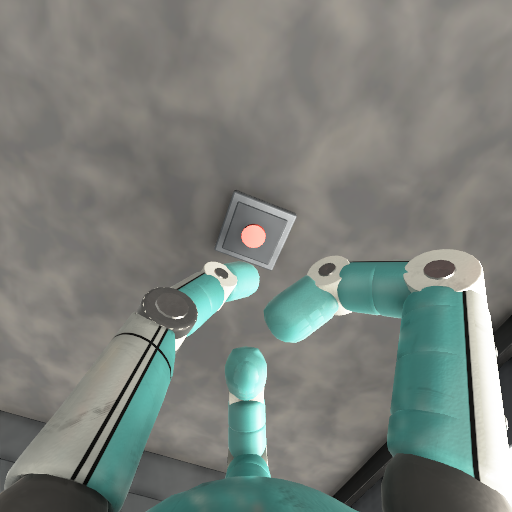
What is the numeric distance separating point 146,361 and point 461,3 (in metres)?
0.260

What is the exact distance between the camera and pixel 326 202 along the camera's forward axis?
215 mm

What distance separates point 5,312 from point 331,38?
15.79 inches

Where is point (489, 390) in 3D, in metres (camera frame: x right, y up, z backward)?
(0.043, -0.024, -0.047)

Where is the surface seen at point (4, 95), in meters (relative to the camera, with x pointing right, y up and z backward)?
(-0.191, 0.122, -0.196)

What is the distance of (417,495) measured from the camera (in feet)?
0.132

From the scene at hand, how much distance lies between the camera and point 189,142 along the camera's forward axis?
202mm

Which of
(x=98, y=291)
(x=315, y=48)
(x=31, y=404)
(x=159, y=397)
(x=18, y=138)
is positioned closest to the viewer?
(x=159, y=397)

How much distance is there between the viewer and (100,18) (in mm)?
174

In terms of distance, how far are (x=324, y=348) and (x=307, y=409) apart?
0.099 meters

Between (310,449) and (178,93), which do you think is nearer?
(178,93)

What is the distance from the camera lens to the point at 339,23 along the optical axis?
0.552 ft

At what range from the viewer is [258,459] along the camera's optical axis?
11.1cm

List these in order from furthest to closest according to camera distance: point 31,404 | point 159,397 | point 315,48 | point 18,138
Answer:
point 31,404 → point 18,138 → point 315,48 → point 159,397

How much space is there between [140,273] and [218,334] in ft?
0.337

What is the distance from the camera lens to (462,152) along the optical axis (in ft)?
0.638

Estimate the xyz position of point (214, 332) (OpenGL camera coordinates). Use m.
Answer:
(-0.045, -0.083, -0.278)

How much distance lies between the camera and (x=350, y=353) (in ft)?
0.916

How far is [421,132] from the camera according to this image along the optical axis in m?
0.191

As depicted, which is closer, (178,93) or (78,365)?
(178,93)

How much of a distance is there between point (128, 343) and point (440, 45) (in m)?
0.246

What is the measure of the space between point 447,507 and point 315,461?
16.26 inches
